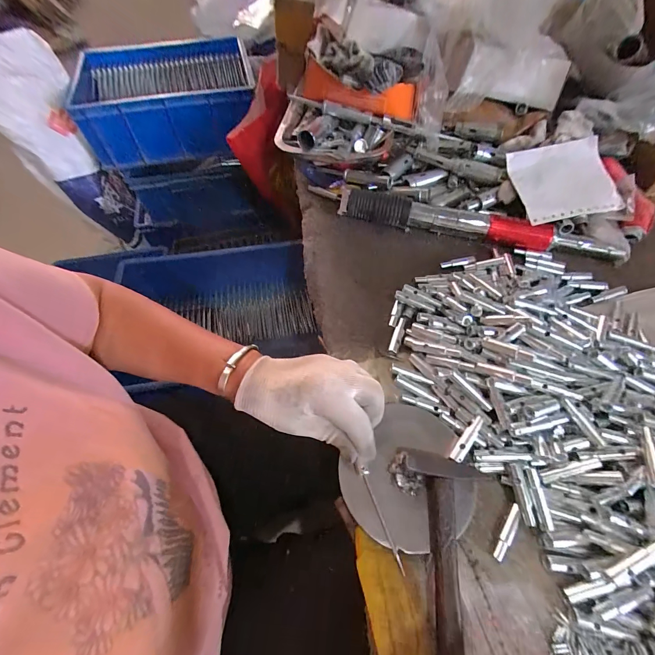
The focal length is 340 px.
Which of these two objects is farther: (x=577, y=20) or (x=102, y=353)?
(x=577, y=20)

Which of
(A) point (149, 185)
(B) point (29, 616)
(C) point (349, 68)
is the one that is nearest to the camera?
(B) point (29, 616)

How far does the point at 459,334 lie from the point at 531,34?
42.8cm

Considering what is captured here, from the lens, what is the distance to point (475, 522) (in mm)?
301

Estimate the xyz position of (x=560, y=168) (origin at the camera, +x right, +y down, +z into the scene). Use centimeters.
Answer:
(33.6, -22.9, 48.5)

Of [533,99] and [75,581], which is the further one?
[533,99]

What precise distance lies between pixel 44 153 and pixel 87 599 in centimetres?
98.7

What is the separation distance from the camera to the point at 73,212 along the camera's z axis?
1.058m

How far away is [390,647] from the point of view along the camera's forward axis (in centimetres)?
25.9

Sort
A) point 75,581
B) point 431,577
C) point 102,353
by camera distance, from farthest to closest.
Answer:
1. point 102,353
2. point 431,577
3. point 75,581

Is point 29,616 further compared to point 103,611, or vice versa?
point 103,611

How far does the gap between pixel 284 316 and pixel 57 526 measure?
0.604 m

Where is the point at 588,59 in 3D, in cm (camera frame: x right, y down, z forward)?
(41.6, -42.7, 53.6)

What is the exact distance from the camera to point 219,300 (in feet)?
2.499

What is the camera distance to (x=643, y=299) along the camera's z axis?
45.3cm

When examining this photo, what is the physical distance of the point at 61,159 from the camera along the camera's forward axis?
0.817m

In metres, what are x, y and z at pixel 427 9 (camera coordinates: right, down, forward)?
(0.147, -0.470, 0.497)

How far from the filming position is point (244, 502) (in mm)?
519

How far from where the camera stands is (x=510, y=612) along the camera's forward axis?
27.4cm

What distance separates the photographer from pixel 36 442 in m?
0.220

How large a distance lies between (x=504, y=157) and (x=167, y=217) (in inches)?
33.75

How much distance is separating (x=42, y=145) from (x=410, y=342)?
972mm

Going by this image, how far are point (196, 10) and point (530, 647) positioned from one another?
6.123 feet
